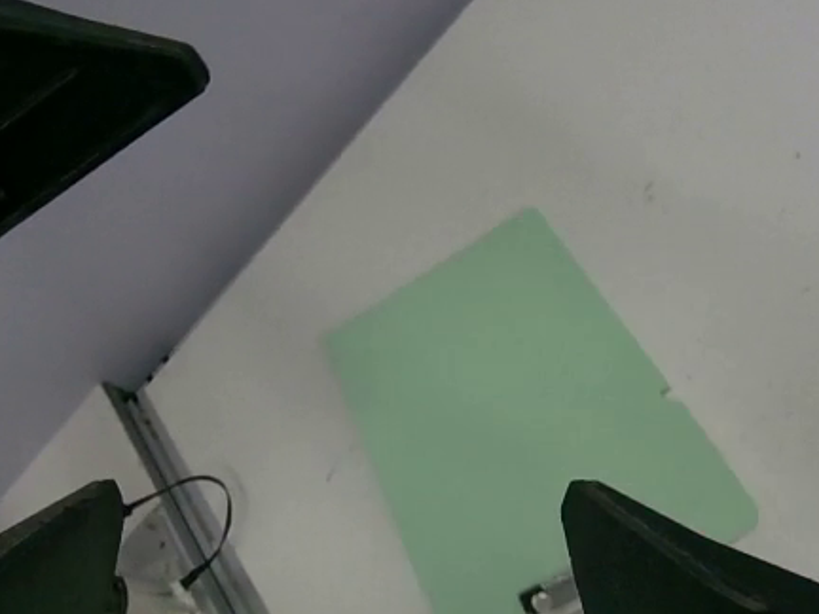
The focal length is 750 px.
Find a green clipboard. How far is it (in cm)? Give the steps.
Pixel: (495, 379)
Edge pixels: (385, 498), (653, 364)
Apparent span = sqrt((653 - 385)**2 + (498 - 364)**2) = 300 px
Physical span ~ 22.8 cm
Depth = focal length * physical span / apparent span = 750 * 22.8 / 300 = 57.0 cm
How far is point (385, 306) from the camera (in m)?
0.671
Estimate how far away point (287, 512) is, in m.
0.658
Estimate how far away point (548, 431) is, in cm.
54.6
